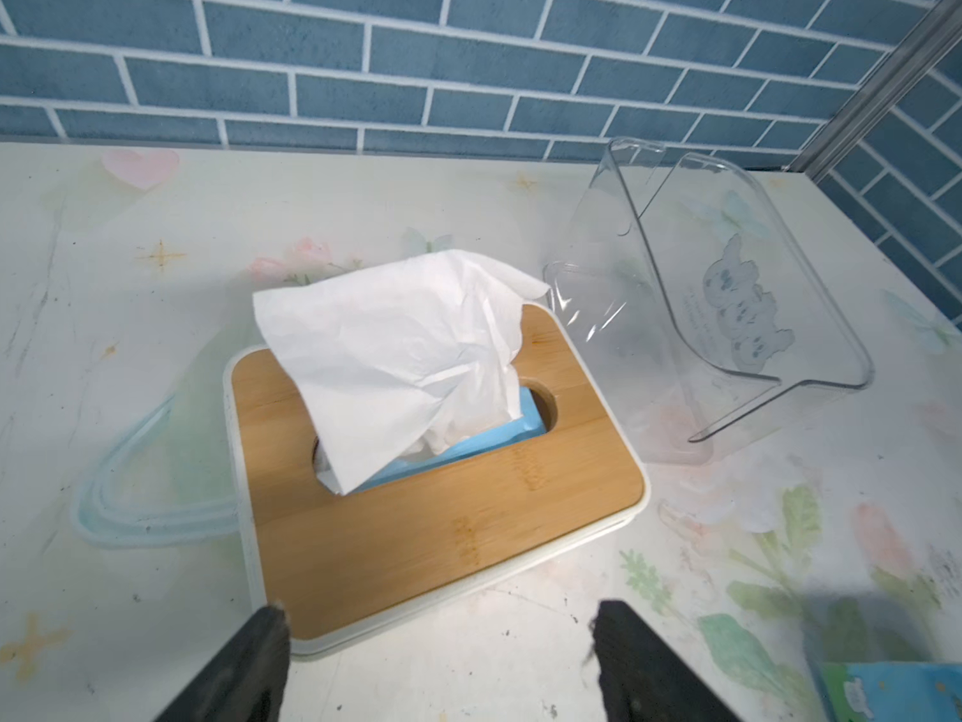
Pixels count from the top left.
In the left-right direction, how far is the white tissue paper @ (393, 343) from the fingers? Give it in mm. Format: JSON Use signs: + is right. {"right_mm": -15}
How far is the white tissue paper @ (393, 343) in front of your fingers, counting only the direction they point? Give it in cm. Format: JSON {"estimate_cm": 6}
